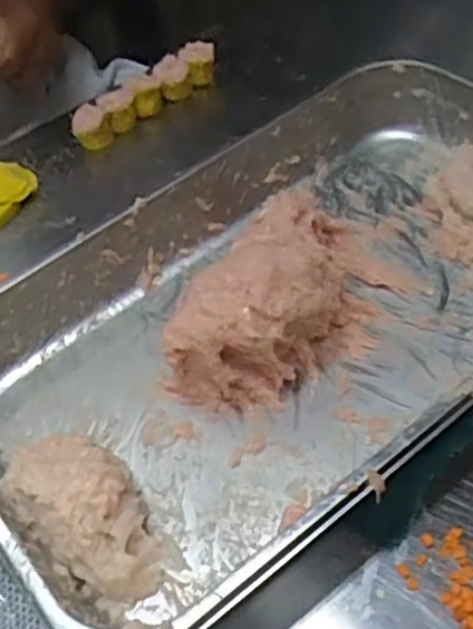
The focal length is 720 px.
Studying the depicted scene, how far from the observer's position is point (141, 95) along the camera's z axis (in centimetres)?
80.6

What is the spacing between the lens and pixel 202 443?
1.701 feet

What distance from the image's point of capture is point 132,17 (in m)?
1.52

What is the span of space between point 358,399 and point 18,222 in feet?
1.30

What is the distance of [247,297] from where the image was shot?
489 mm

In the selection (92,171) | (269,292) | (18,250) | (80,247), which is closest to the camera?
(269,292)

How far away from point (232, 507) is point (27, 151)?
1.620 ft

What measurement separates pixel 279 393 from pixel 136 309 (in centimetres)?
16.1

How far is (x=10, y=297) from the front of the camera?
0.57 m

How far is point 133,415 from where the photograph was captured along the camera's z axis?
0.55 metres

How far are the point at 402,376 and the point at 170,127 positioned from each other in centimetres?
43.0

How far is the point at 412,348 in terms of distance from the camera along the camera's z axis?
536 mm

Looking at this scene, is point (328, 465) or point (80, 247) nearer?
point (328, 465)

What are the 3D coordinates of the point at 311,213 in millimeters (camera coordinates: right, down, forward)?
(58, -75, 566)

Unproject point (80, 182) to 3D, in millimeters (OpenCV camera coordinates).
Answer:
(-156, -130, 765)

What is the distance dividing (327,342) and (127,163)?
348 mm

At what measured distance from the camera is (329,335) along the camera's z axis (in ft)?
1.81

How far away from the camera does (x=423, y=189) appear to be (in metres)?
0.65

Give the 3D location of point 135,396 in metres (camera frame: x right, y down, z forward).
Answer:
(-0.078, 0.064, 0.557)

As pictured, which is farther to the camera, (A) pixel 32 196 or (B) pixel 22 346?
(A) pixel 32 196

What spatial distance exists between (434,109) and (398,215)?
0.375ft

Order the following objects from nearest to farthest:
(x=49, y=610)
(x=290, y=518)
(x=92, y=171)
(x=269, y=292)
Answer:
(x=49, y=610) → (x=290, y=518) → (x=269, y=292) → (x=92, y=171)

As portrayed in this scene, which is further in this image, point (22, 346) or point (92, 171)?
point (92, 171)
